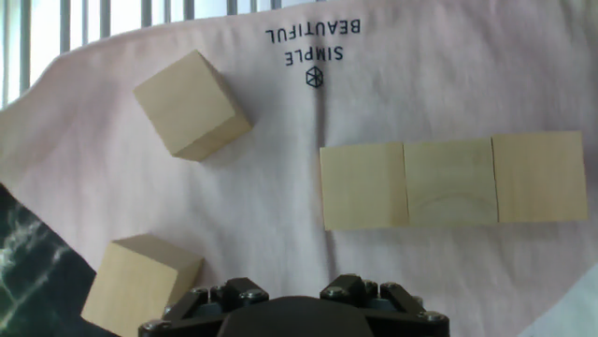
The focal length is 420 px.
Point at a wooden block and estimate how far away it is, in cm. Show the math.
Position in the image: (538, 158)
Opposite edges: (537, 133), (543, 221)
Apparent span = √((543 − 537)² + (221 − 133)²) = 88 px
Real span ≈ 5.9 cm
Depth = focal length × real span ÷ apparent span = 420 × 5.9 ÷ 88 = 28.2 cm
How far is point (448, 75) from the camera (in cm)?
35.5
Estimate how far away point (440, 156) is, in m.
0.29
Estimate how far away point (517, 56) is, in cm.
35.0
